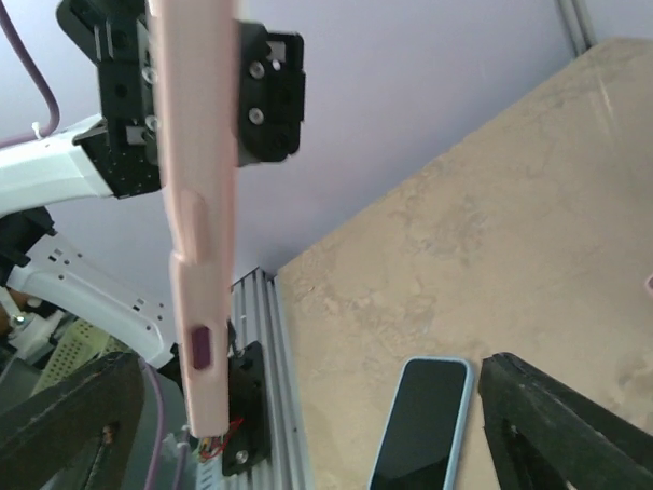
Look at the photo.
How far past the fingertips, in the pointing direction, is the dark phone at (424, 431) (meters)?
Still 0.202 meters.
wrist camera: gripper needs up or down to point at the pink case at (194, 42)?
Go up.
In which lateral direction, left or right, does the pink case at (194, 42) sit relative to the gripper?
From what I can see, left.
Which side of the fingers is the dark phone at (424, 431) on, and how far over (meters)?
It comes to 0.106 meters to the right.
Would you say the end effector should go up or down, in its camera view, to point directly at the dark phone at (424, 431)?
Nudge it down.
